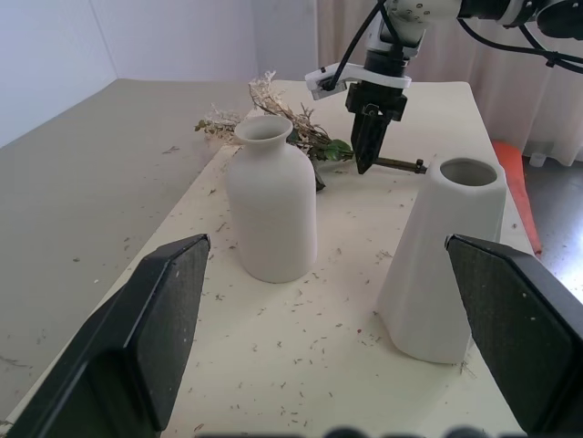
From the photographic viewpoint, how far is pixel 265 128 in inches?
11.22

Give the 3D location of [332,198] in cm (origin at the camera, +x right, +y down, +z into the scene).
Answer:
(4.8, -2.8, 42.4)

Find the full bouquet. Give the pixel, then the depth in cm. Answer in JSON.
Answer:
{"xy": [301, 136], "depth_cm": 44.1}

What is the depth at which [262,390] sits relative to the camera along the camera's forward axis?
25.5 centimetres

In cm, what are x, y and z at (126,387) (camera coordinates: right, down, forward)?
(-2.9, 2.9, 6.1)

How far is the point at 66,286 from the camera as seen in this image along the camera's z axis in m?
0.346

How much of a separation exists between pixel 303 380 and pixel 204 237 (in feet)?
0.648

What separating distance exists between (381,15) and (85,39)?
0.676m

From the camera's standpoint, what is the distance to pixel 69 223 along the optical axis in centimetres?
42.4

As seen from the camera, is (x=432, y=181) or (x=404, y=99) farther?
(x=404, y=99)

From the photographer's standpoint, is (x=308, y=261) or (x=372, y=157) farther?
(x=372, y=157)

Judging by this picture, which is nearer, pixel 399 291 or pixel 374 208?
pixel 399 291

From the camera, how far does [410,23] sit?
1.182 ft

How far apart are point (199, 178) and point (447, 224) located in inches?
14.03

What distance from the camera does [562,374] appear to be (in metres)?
0.061

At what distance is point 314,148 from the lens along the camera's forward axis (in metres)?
0.446

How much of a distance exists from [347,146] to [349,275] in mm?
189

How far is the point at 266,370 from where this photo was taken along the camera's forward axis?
0.266 meters
